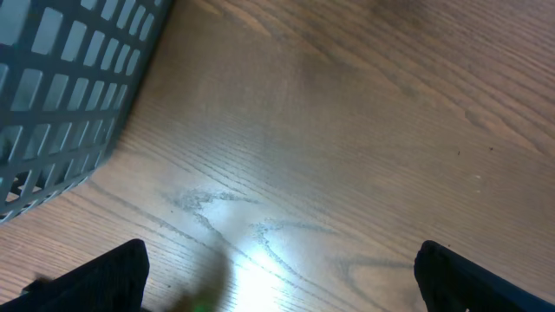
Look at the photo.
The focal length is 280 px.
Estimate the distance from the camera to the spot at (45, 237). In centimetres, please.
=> 34.8 cm from the camera.
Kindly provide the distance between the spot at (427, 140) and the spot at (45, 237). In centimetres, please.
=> Roughly 48.2 cm in a straight line.
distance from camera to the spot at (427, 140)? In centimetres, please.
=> 33.1 cm.
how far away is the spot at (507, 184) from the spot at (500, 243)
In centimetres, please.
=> Estimated: 7.6 cm.
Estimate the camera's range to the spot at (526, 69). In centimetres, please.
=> 32.0 cm from the camera.
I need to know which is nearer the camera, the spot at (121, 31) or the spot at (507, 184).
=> The spot at (121, 31) is in front.
